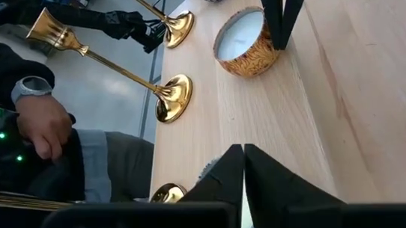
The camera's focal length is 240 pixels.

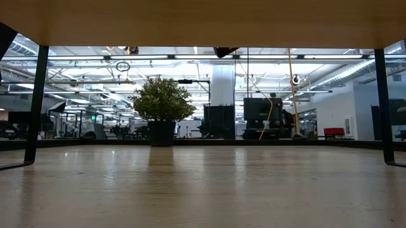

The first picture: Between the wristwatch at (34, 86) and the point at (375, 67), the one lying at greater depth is the wristwatch at (34, 86).
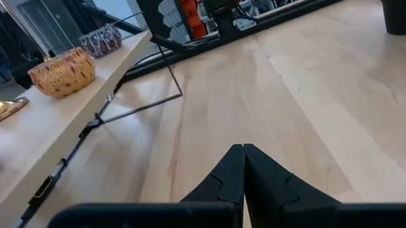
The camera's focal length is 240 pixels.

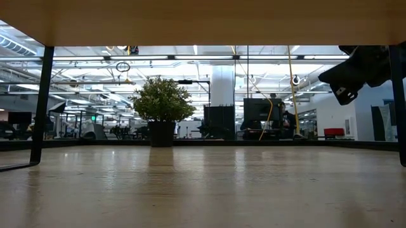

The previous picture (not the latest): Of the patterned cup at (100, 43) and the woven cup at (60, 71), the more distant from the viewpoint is the patterned cup.
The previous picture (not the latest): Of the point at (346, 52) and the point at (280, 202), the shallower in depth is the point at (280, 202).
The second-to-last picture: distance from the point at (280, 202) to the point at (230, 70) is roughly 49.3 cm
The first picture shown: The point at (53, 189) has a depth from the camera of 56.7 cm.
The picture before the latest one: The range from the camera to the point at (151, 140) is 42.1 cm.
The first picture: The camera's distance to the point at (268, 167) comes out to 7.7 cm.
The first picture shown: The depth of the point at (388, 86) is 27.2 cm.
